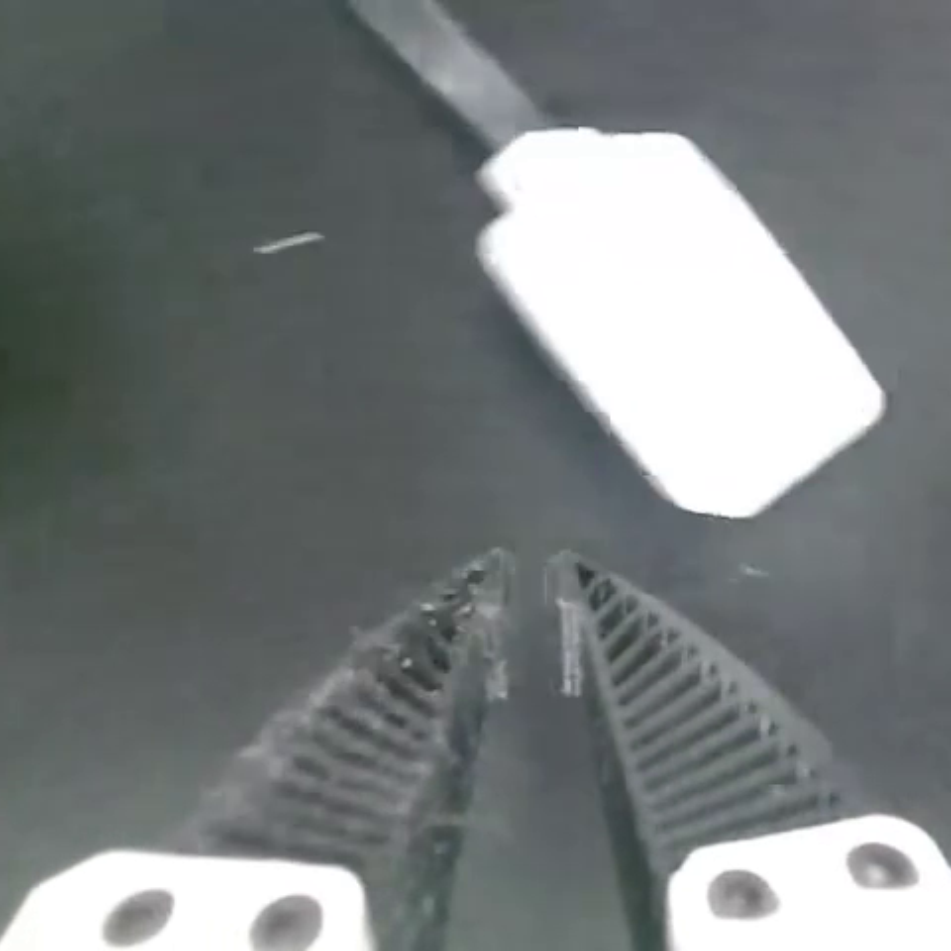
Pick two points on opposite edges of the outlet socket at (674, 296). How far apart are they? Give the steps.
Physical span ≈ 3.9 cm
Edge pixels: (567, 378), (766, 227)
Span in pixels = sqrt((766 - 567)^2 + (378 - 227)^2) = 250 px
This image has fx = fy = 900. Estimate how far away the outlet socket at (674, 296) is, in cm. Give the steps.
Distance from the camera = focal length * physical span / span in pixels = 900 * 3.9 / 250 = 14.0 cm
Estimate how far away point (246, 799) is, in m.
0.083
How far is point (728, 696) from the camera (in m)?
0.098
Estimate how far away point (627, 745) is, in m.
0.093
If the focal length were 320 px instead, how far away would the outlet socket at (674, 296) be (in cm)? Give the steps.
Distance from the camera = focal length * physical span / span in pixels = 320 * 3.9 / 250 = 5.0 cm
